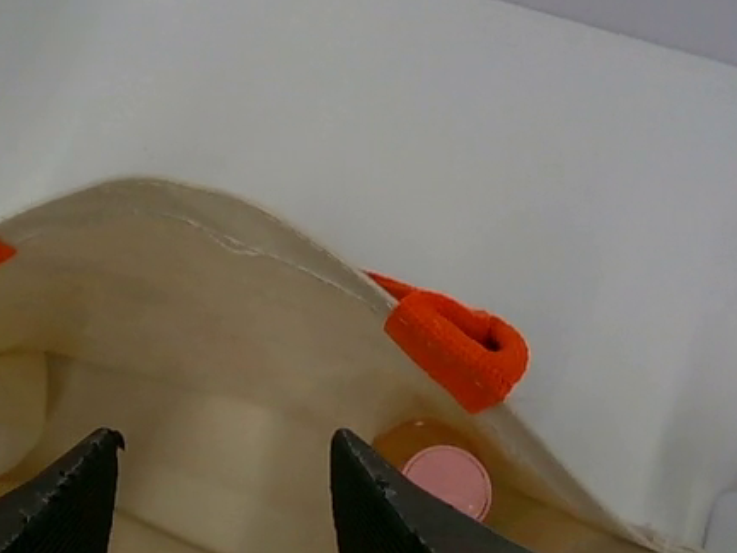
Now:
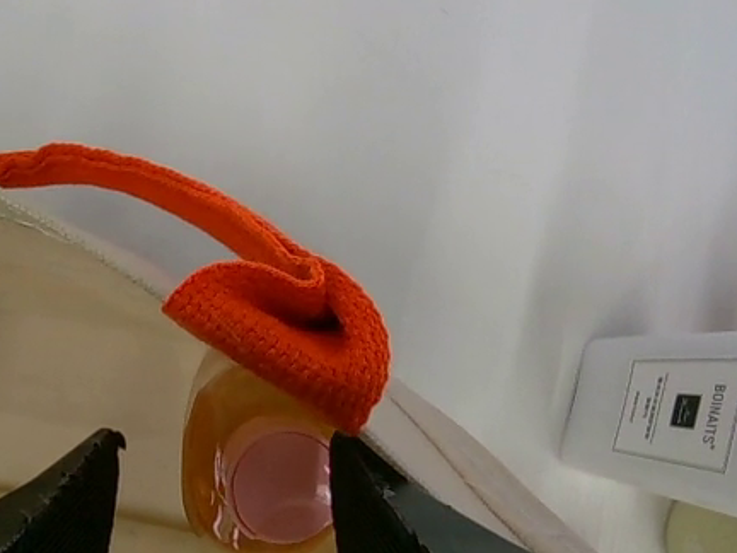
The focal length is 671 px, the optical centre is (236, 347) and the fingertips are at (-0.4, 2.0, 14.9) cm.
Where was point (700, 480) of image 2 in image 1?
out of view
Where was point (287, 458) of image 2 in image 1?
[438, 474]
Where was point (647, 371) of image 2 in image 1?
out of view
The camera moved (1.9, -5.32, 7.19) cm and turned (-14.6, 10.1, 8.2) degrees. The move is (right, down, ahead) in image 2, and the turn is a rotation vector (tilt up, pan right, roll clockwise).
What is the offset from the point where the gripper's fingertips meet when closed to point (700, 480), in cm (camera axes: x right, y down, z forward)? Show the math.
Same point in image 1: out of view, so can't triangulate
Estimated depth ≈ 26.9 cm
Right of the camera ≈ 18.9 cm
Down from the camera ≈ 5.4 cm
From the fingertips = (right, down, depth) − fingertips = (18.9, 5.4, 26.9) − (-0.4, 2.0, 14.9) = (19.3, 3.4, 12.0) cm
Would the fingertips close on that exact spot? no
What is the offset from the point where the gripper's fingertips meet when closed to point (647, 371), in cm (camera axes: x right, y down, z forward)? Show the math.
Same point in image 1: out of view, so can't triangulate
Estimated depth ≈ 31.7 cm
Right of the camera ≈ 19.6 cm
Down from the camera ≈ 1.2 cm
From the fingertips = (right, down, depth) − fingertips = (19.6, 1.2, 31.7) − (-0.4, 2.0, 14.9) = (20.0, -0.8, 16.8) cm
Would the fingertips close on that exact spot? no
